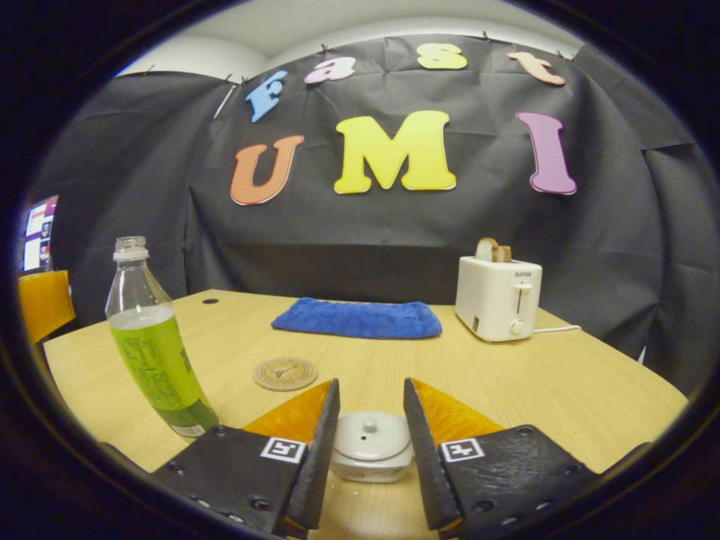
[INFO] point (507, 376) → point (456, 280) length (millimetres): 381
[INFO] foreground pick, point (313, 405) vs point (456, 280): point (313, 405)
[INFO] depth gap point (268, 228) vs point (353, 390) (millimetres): 504
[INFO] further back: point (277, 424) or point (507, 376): point (507, 376)
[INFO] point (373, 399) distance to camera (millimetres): 240
